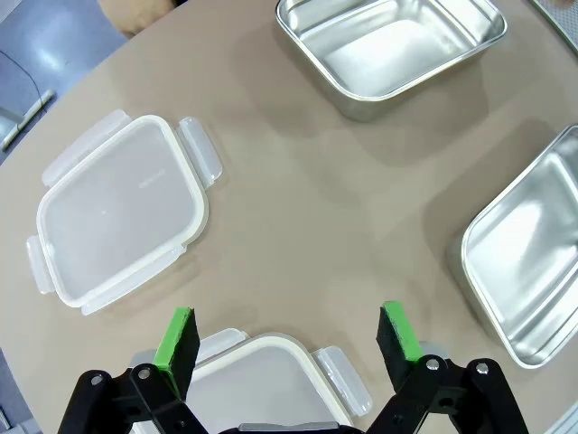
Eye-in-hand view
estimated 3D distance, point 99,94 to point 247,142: 0.185 m
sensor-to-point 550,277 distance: 0.222 m
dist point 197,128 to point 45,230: 0.198 m
